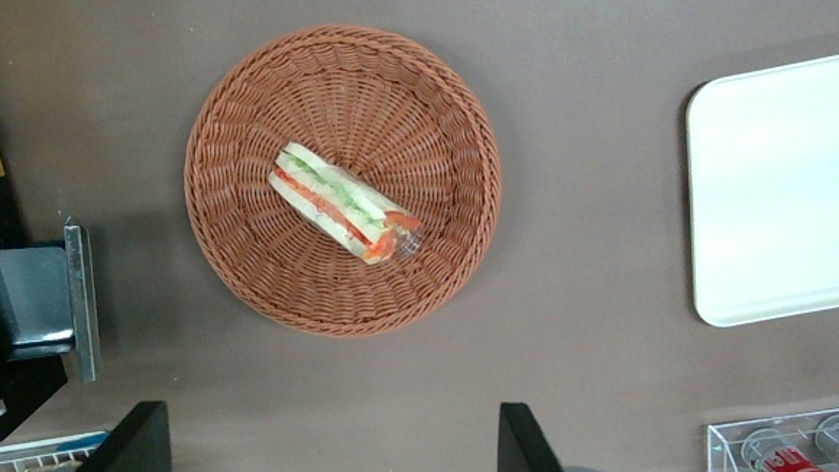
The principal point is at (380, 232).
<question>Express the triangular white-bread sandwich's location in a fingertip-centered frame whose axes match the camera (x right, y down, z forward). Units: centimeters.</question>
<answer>(-1.8, -7.9, 31.3)</answer>
